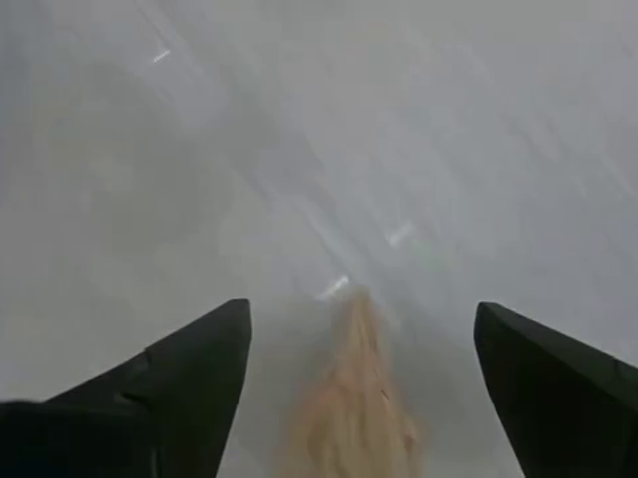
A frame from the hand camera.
quick q: the white table at column 497, row 148 under 40 cm from the cam? Answer: yes
Give an estimate of the distance between the point at column 138, row 384 and the white table at column 497, row 148. In cm, please. Answer: around 14.3 cm
For the point at column 326, row 367 and the point at column 121, row 63, whose distance to the camera is larger? Answer: the point at column 121, row 63
Compute the depth of the point at column 138, row 384 in camera coordinates. In cm, please. Answer: around 6.3 cm
distance camera the point at column 372, row 385
In cm, please. Answer: around 13.7 cm
What's the camera depth reading for the point at column 113, row 302 (cm)? Answer: around 14.5 cm
Report the depth value at the point at column 597, row 256. In cm, please. Answer: around 15.0 cm
Depth to the point at column 301, row 454, please. In cm, please. Answer: around 13.5 cm
